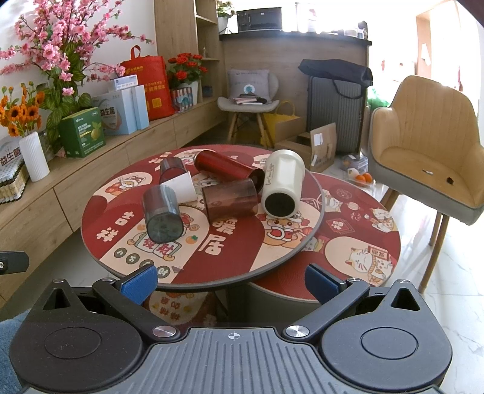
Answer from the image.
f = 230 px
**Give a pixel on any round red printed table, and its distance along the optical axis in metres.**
(236, 258), 0.334 meters

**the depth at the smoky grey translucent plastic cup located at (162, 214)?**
approx. 0.332 meters

